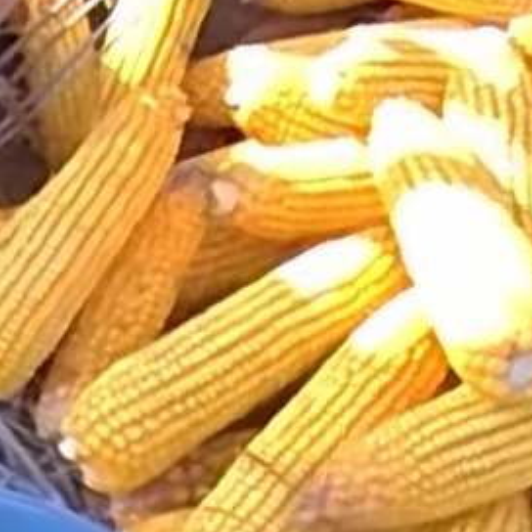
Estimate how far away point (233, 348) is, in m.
0.76
